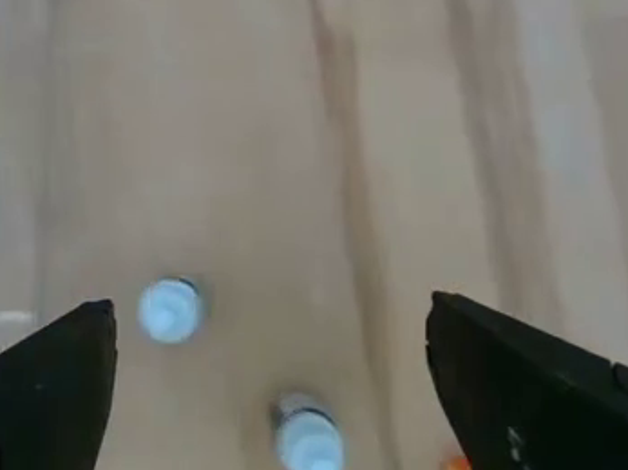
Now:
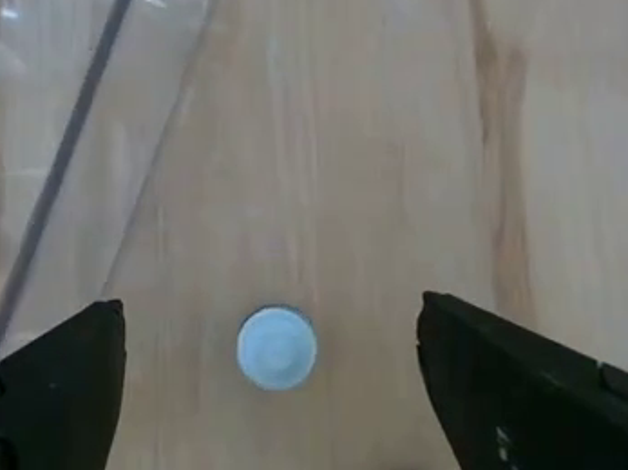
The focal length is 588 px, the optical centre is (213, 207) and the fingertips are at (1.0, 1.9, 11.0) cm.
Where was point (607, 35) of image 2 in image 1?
[419, 20]
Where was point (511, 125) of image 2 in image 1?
[349, 100]
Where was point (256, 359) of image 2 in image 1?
[154, 319]
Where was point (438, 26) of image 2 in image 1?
[285, 24]
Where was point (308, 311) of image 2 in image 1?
[195, 277]
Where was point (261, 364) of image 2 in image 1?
[158, 323]
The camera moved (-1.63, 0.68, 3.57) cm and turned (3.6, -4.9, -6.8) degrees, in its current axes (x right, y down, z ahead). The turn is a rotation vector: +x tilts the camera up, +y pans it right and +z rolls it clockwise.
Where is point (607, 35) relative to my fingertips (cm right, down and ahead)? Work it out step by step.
Match in image 1: (419, 20)
Lens distortion: small
With the camera's turn undone = (419, 20) rotated by (-3.6, 4.9, 6.8) degrees = (492, 83)
Shift in x = 492 - 607 = -115 px
Pixels from centre = 492 - 213 = 279 px
Depth = (focal length * move right - pixels from centre * move ahead) / shift = (588 * (-1.63) - 279 * 3.57) / (-115) = (-958.44 - 996.03) / (-115) = -1954.47 / (-115) = 17.0 cm
Right of the camera ~ 11.5 cm
Down from the camera ~ -5.1 cm
Offset = (right, down, depth) - fingertips = (11.5, -5.1, 17.0) - (1.0, 1.9, 11.0) = (10.5, -7.0, 6.0) cm
Is that point where the fingertips would close? no
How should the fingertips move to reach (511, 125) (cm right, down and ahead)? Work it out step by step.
Match in image 1: (349, 100)
Lens distortion: small
With the camera's turn undone = (349, 100) rotated by (-3.6, 4.9, 6.8) degrees = (411, 156)
Shift in x = 411 - 511 = -100 px
Pixels from centre = 411 - 213 = 198 px
Depth = (focal length * move right - pixels from centre * move ahead) / shift = (588 * (-1.63) - 198 * 3.57) / (-100) = (-958.44 - 706.86) / (-100) = -1665.3 / (-100) = 16.7 cm
Right of the camera = (x - centre x) * depth / focal length = (511 - 213) * 16.7 / 588 = 8.5 cm
Down from the camera = (y - centre y) * depth / focal length = (125 - 207) * 16.7 / 588 = -2.3 cm
Offset = (right, down, depth) - fingertips = (8.5, -2.3, 16.7) - (1.0, 1.9, 11.0) = (7.5, -4.2, 5.7) cm
Is that point where the fingertips would close? no
